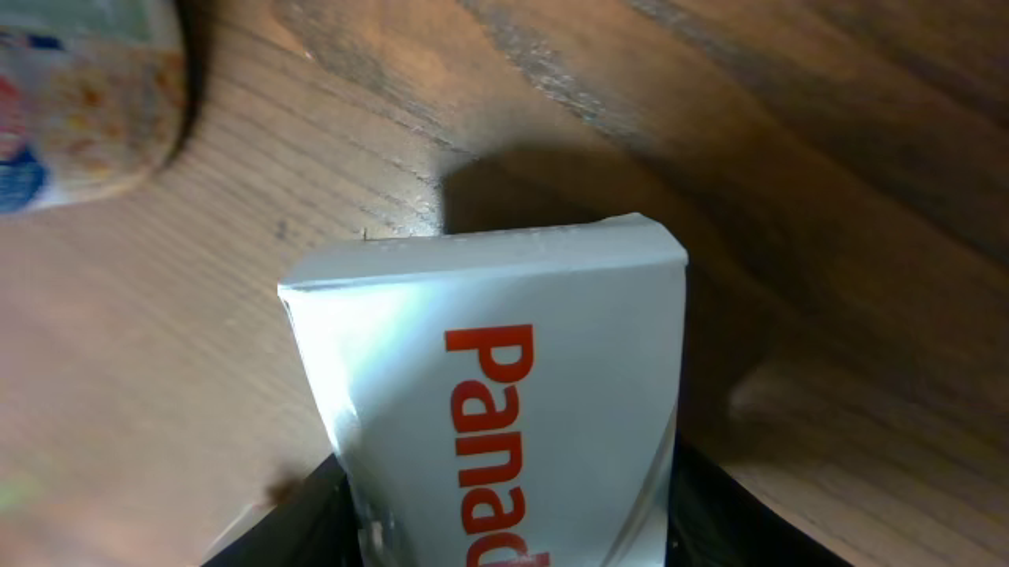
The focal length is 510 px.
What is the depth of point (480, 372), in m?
0.067
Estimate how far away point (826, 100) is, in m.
0.072
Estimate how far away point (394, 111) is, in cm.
9.4
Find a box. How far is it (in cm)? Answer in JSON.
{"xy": [492, 340], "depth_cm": 6.5}
